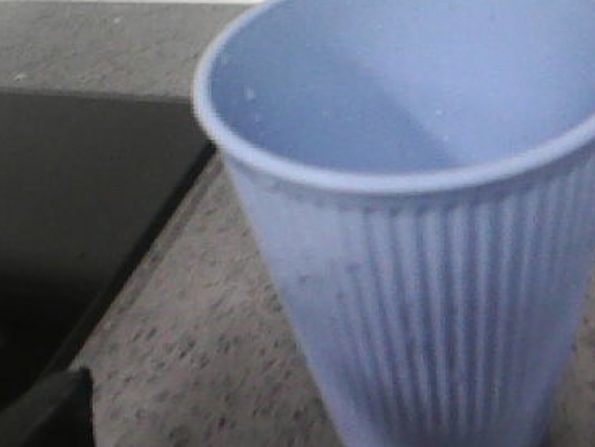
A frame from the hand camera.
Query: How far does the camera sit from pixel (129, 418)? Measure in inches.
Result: Roughly 9.0 inches.
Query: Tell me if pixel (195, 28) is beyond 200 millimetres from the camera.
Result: yes
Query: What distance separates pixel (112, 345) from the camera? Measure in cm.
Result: Maybe 25.2 centimetres.
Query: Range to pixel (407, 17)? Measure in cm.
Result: Close to 17.3 centimetres.
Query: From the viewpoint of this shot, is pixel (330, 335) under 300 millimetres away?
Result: yes
